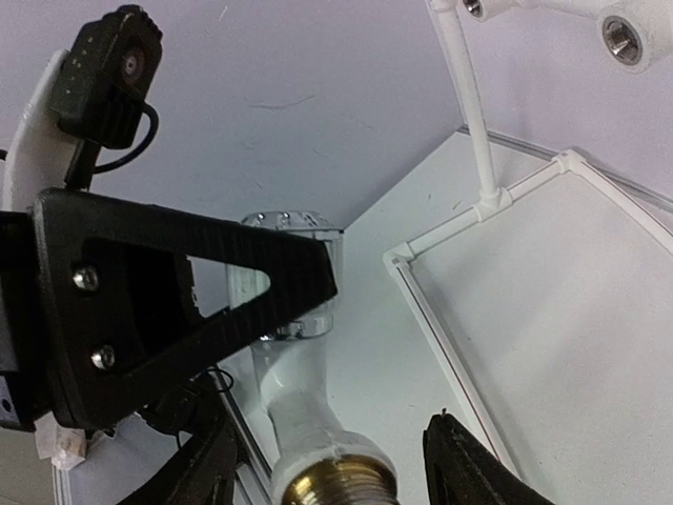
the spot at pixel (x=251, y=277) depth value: 0.10 m
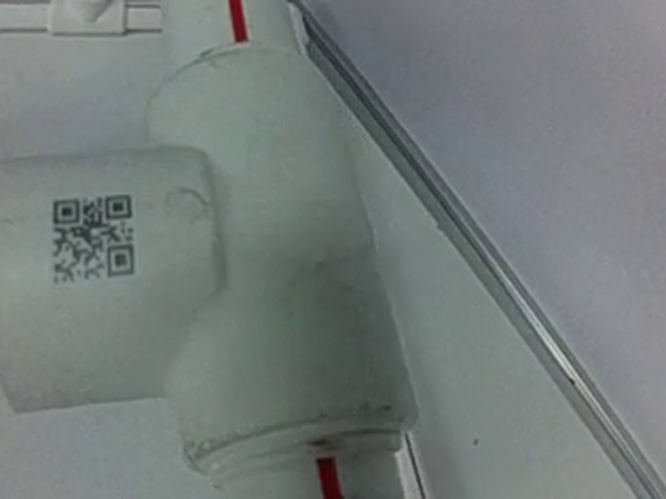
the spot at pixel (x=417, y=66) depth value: 0.66 m
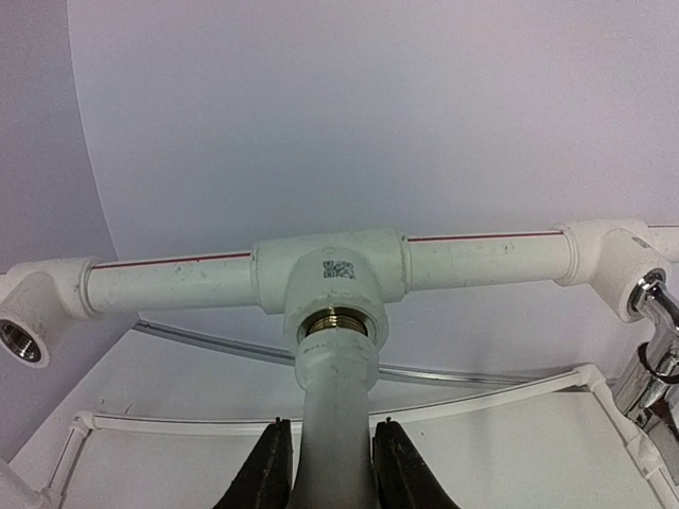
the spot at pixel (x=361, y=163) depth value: 0.48 m
